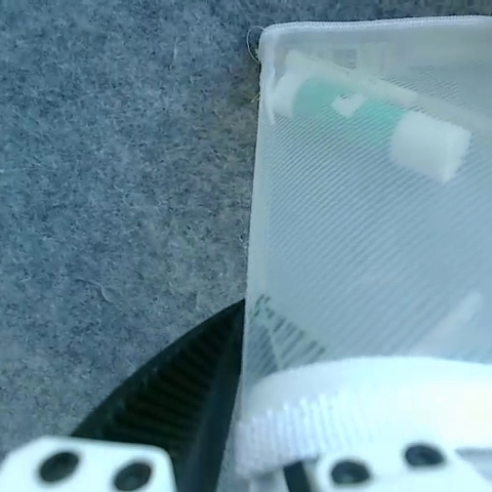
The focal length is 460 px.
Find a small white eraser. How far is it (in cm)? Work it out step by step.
Pixel: (429, 146)
Endpoints: (395, 131), (463, 159)
Size in pixels = sqrt((463 - 395)^2 + (159 - 131)^2) = 74 px
Actual size: about 4.1 cm
Distance from the camera = focal length * actual size / size in pixels = 460 * 4.1 / 74 = 25.5 cm
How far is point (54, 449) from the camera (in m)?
0.074
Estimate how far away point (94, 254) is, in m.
0.246
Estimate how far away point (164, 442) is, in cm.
8.3
